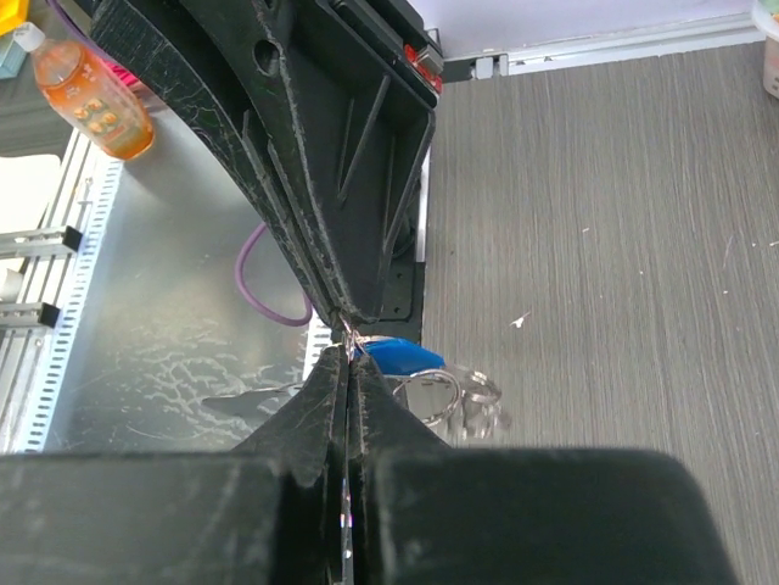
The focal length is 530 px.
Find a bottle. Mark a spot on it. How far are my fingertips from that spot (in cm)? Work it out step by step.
Where the fingertips would meet: at (349, 363), depth ~ 14.9 cm
Bottle: at (91, 100), depth ~ 67.7 cm
Forward = object depth - fingertip depth = 67.7 - 14.9 = 52.8 cm
Right of the fingertips ~ -34.4 cm
Down from the fingertips ~ -27.5 cm
Distance = sqrt(forward**2 + right**2 + down**2) = sqrt(52.8**2 + (-34.4)**2 + (-27.5)**2) = 68.8 cm
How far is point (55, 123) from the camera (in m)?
2.15
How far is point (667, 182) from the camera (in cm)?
54.2
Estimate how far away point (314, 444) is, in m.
0.08
